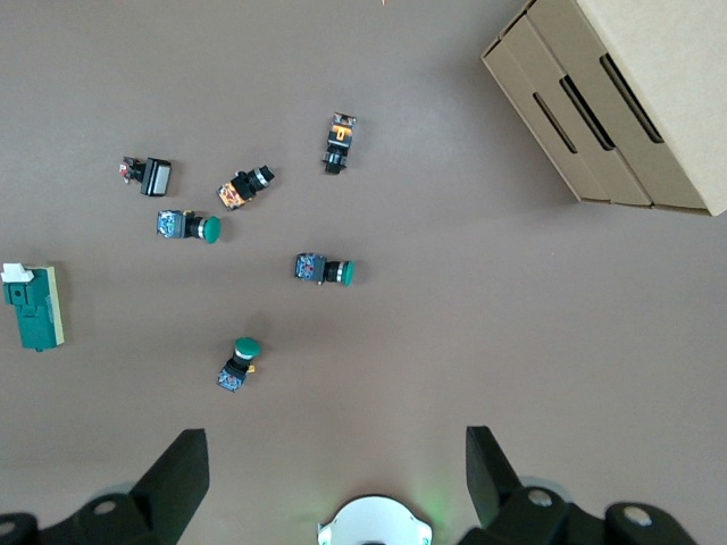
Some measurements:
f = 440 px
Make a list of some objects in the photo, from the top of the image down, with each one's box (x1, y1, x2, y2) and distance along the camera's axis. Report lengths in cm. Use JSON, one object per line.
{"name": "beige drawer cabinet", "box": [482, 0, 727, 216], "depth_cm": 36.4}
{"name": "teal plastic device", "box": [2, 263, 65, 352], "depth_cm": 61.5}

